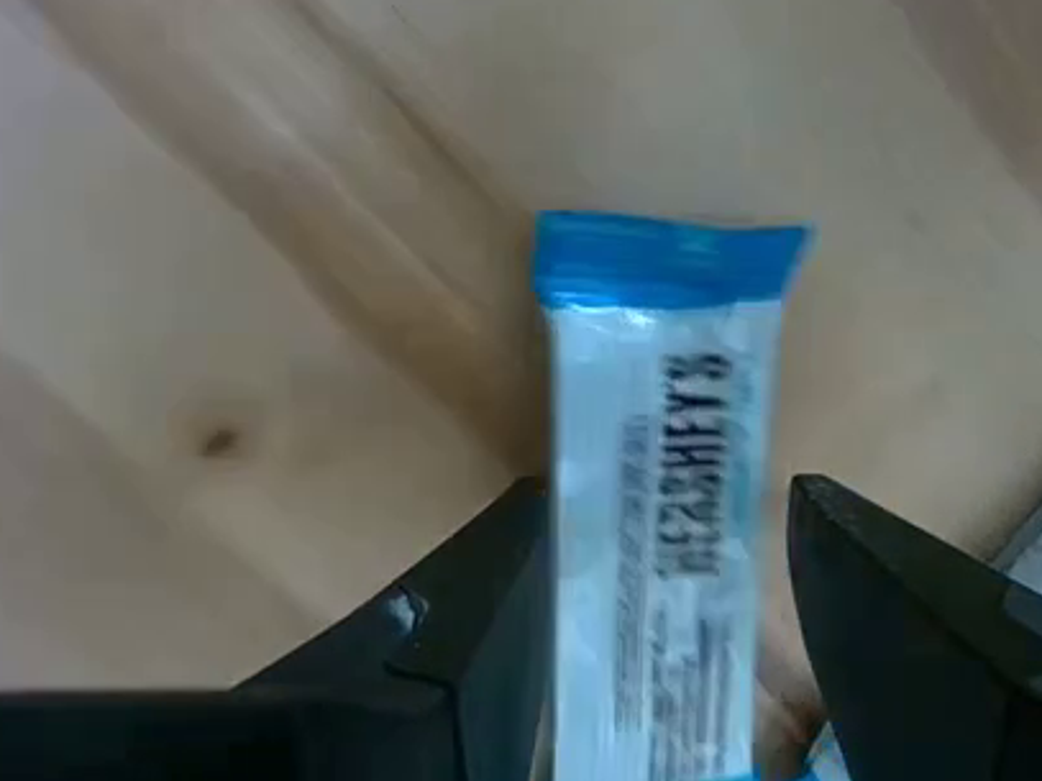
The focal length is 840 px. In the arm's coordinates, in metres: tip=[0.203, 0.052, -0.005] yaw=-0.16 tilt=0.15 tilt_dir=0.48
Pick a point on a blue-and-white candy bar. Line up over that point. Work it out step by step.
Blue-and-white candy bar: at (669, 539)
Where the gripper would land: (697, 522)
Gap right in the image ≈ -0.004 m
Gap up in the image ≈ -0.002 m
Image right, in the arm's axes = (cos(yaw), sin(yaw)) = (cos(-0.16), sin(-0.16)) = (0.987, -0.159)
Image up, in the arm's axes = (-sin(yaw), cos(yaw)) = (0.159, 0.987)
Move = gap right × image right + gap up × image up = -0.004 × (0.987, -0.159) + (-0.002) × (0.159, 0.987) = (-0.004, -0.001) m
Goal = tip + move = (0.203, 0.052) + (-0.004, -0.001) = (0.199, 0.051) m
Length of the move = √((-0.004)² + (-0.001)²) = 0.004 m
Lined up to begin with (within 0.02 m)? 0.004 < 0.02, so yes
